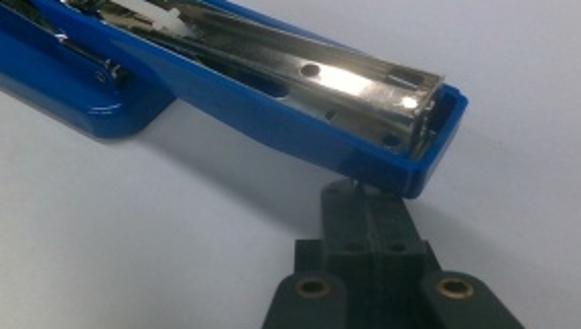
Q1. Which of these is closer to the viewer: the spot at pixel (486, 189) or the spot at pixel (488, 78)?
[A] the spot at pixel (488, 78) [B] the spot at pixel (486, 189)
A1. B

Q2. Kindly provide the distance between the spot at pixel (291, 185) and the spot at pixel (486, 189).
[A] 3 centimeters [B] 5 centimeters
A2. B

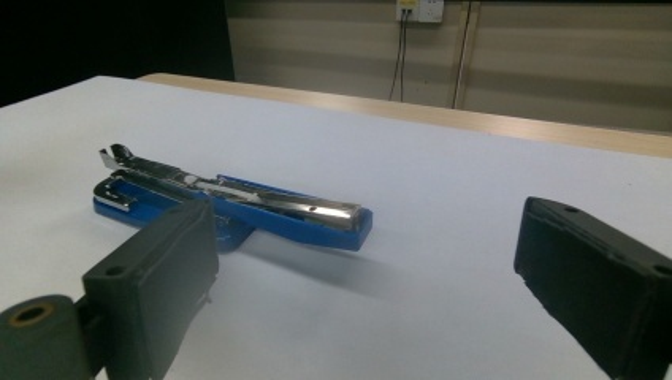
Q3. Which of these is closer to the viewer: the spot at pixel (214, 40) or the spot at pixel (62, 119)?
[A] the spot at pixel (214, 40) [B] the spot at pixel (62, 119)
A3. B

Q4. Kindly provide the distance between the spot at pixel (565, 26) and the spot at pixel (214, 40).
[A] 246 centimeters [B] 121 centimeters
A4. B

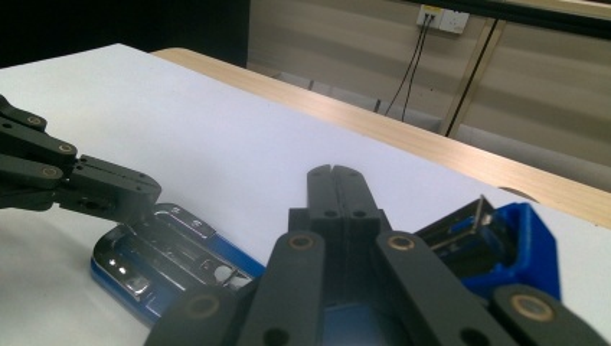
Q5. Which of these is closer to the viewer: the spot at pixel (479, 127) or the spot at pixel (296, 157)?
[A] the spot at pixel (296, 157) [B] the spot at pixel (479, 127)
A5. A

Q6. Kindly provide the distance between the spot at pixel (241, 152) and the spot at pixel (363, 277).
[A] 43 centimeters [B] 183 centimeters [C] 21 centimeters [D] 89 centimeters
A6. C

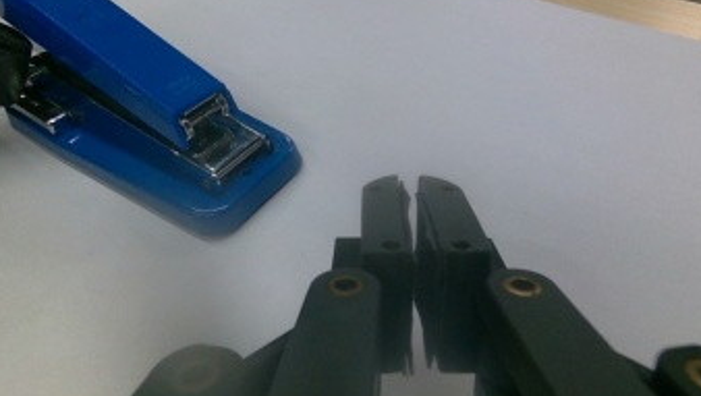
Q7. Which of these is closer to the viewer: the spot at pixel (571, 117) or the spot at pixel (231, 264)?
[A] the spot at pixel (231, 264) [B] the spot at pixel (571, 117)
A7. A

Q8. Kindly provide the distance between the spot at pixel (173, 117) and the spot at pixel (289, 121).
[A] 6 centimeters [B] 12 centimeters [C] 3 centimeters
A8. A

